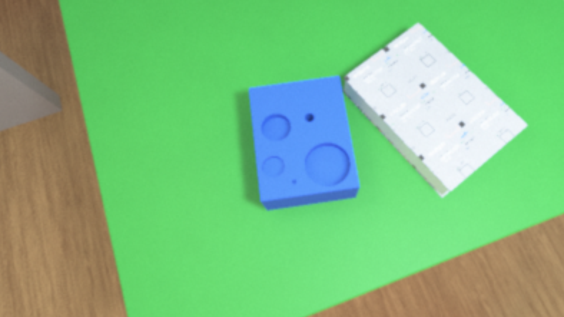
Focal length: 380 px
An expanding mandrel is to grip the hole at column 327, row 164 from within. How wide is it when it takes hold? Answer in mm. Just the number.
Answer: 53
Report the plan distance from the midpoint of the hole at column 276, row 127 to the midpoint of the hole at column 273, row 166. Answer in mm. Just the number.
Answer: 50
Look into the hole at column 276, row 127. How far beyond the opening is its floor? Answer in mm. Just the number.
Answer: 11
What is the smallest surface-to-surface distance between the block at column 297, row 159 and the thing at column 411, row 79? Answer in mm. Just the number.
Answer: 10
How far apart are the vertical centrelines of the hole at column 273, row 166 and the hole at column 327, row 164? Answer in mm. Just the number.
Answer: 63
